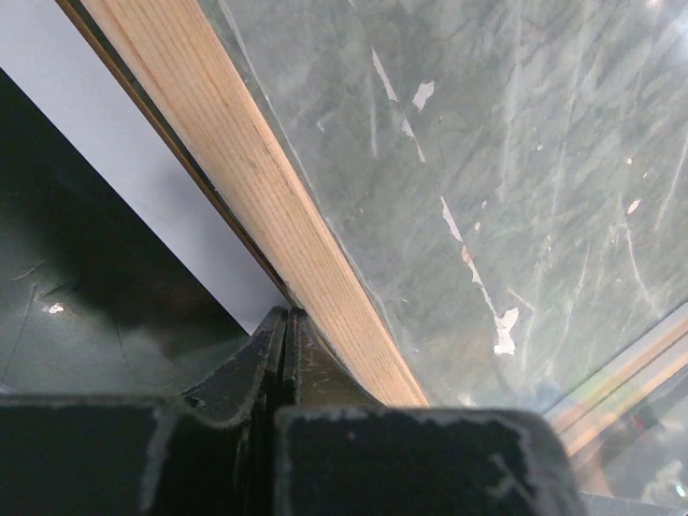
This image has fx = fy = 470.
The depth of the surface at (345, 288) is 15.3 cm.
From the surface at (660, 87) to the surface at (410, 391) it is 16.0 cm.
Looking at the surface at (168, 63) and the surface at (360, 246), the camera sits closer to the surface at (168, 63).
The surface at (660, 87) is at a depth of 19.4 cm.
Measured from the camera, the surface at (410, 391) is 20.3 cm away.
